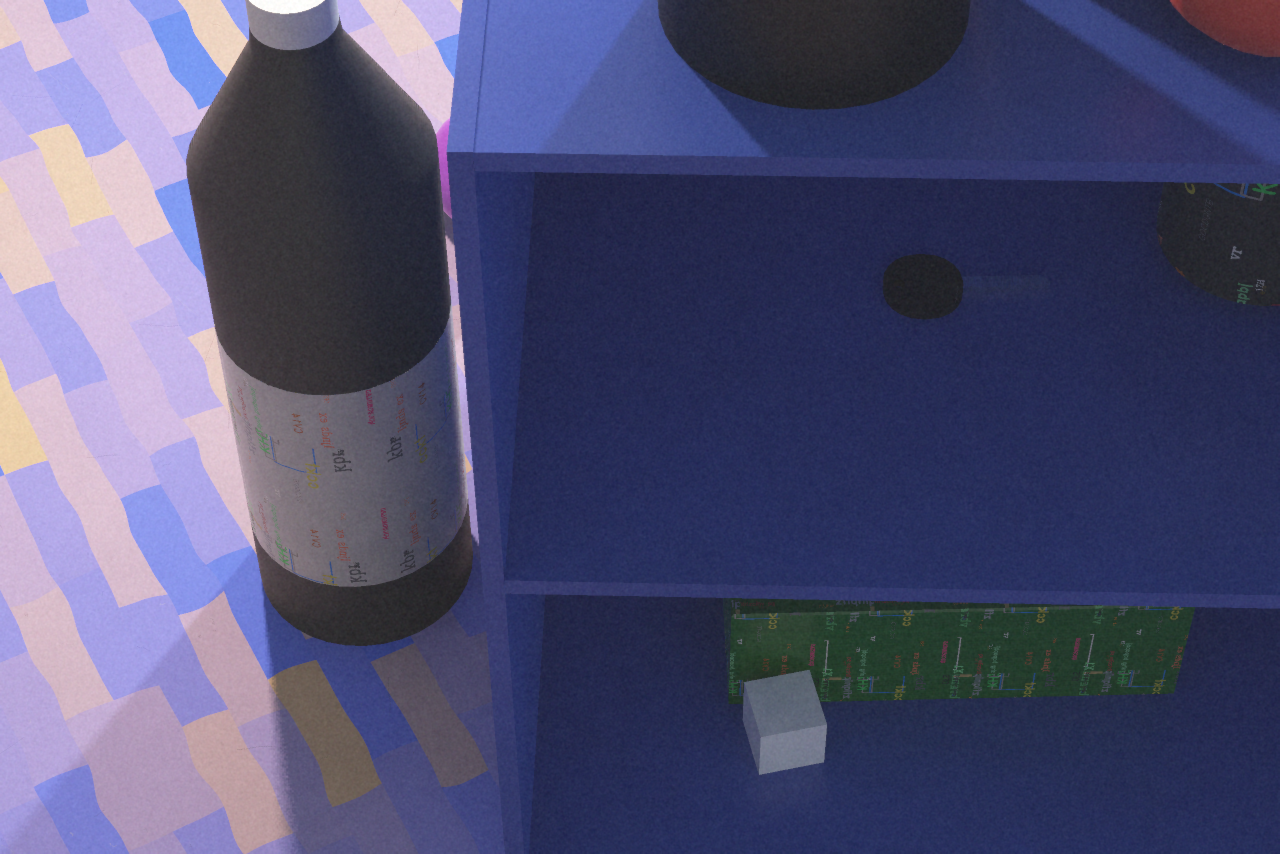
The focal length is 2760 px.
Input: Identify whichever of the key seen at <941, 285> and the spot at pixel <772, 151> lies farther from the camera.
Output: the key seen at <941, 285>
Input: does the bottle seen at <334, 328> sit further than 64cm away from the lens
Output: yes
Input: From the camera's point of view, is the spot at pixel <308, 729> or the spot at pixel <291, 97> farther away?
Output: the spot at pixel <308, 729>
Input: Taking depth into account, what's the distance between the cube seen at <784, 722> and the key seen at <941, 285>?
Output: 18.9cm
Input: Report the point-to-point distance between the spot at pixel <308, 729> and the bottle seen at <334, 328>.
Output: 19.6cm
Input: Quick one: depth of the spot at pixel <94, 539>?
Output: 115.0cm
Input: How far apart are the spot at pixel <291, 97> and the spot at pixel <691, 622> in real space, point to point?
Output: 30.3cm
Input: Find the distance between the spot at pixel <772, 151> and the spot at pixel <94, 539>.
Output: 50.1cm
